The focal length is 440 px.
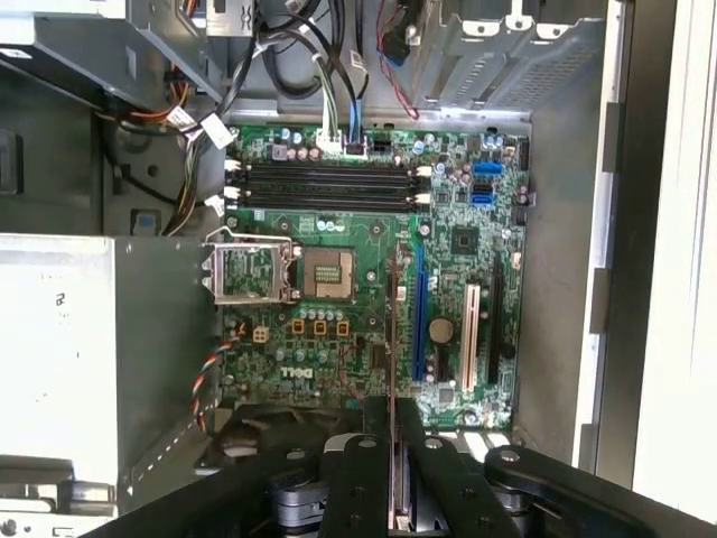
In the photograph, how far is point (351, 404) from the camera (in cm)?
37.3

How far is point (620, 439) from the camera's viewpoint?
8.32 inches

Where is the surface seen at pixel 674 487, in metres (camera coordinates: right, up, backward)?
(0.155, -0.105, -0.215)

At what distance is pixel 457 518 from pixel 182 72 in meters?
0.352

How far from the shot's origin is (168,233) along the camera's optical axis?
1.153 feet

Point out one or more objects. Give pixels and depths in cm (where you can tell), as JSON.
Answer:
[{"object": "ram", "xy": [392, 325]}, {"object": "motherboard", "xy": [337, 224], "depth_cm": 36.1}]

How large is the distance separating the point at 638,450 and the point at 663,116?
6.23 inches

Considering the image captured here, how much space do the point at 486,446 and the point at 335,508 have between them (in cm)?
30.4

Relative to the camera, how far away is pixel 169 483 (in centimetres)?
28.8

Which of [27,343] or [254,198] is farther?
[254,198]

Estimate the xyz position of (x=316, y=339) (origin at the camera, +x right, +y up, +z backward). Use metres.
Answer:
(-0.036, -0.054, -0.369)

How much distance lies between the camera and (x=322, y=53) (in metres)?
0.355

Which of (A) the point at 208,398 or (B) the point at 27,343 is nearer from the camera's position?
(B) the point at 27,343

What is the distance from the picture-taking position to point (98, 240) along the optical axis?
0.223 metres

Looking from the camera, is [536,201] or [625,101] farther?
[536,201]

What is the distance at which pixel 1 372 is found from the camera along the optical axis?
0.228m

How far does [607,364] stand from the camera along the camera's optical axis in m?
0.209

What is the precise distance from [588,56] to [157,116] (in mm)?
287
